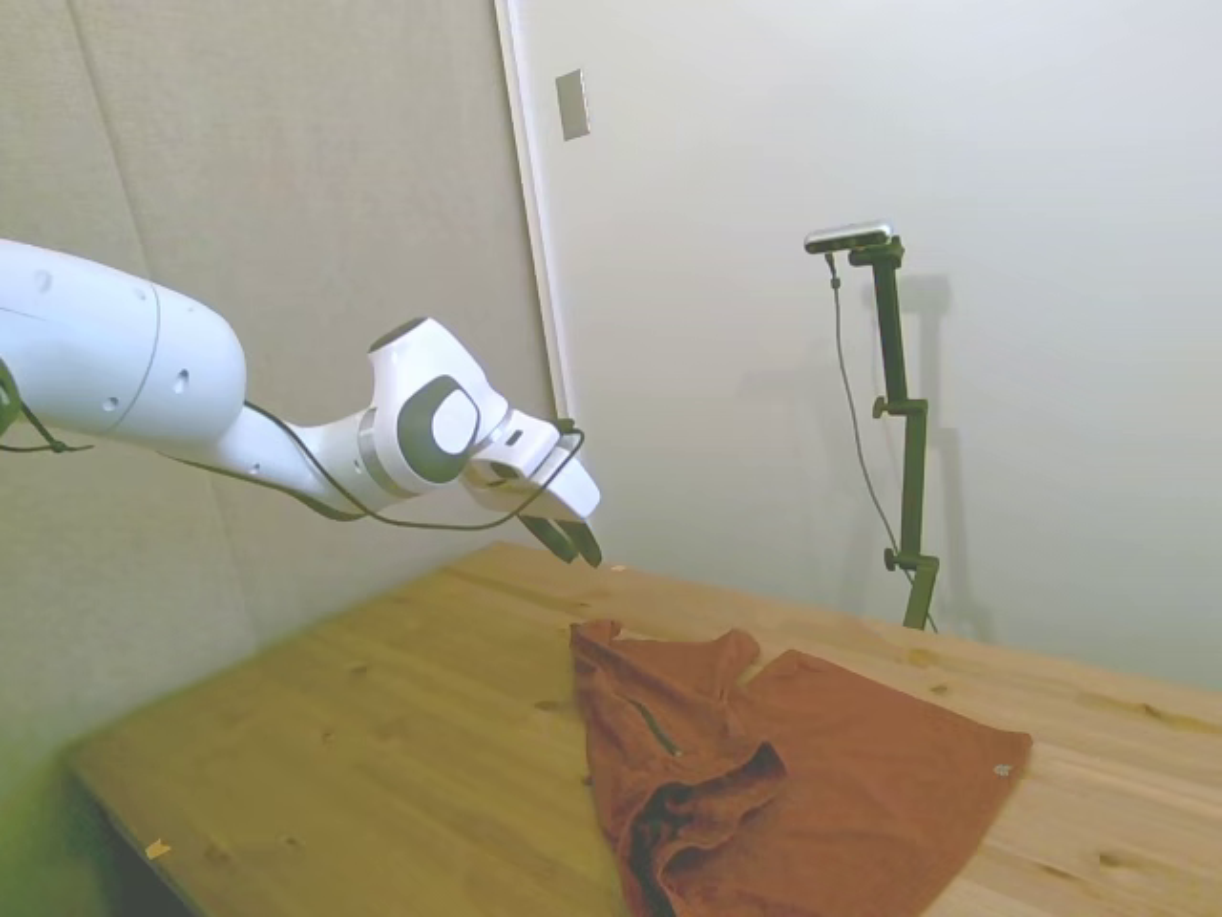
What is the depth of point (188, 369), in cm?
50.2
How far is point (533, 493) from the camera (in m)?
0.816
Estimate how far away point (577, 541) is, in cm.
86.8
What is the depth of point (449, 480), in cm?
70.6
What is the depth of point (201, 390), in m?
0.512
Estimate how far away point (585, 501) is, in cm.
78.8
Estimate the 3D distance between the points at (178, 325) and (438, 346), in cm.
26.8
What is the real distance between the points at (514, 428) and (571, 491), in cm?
9.0
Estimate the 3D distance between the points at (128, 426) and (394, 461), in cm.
21.8
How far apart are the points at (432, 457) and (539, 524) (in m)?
0.240
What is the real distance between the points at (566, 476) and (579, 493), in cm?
2.4
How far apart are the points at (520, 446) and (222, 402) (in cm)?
30.3
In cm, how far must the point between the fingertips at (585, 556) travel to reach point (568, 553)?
2.2
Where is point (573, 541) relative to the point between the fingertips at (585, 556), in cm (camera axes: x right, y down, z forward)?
-1.2, -2.4, -4.7
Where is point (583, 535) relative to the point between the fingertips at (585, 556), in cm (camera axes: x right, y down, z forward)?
-0.1, -3.0, -4.5
